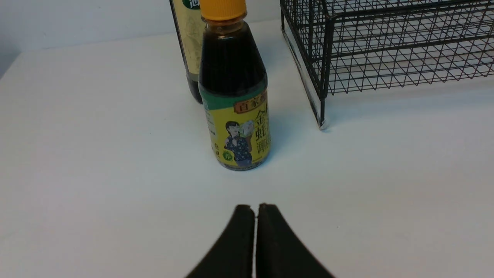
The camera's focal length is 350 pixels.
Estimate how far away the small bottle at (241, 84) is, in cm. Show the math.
True size ≈ 5.5 cm
Opposite edges: (198, 86), (267, 83)
Size in the image = √((267 − 198)² + (86 − 83)²) = 69 px
Depth = focal length × true size ÷ size in the image = 350 × 5.5 ÷ 69 = 27.9 cm
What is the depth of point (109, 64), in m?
0.49
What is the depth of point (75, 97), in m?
0.44
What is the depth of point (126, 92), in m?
0.44
